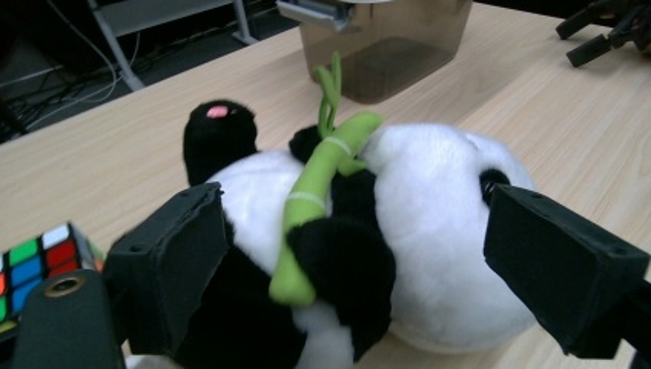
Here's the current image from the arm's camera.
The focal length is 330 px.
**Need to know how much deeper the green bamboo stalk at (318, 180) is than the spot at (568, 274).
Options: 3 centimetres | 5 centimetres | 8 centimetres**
8 centimetres

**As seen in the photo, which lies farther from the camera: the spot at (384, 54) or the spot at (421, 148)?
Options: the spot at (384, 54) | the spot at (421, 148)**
the spot at (384, 54)

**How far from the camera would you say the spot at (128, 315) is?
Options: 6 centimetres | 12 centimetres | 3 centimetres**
6 centimetres

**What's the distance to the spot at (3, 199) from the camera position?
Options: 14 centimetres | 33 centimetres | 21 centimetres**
33 centimetres

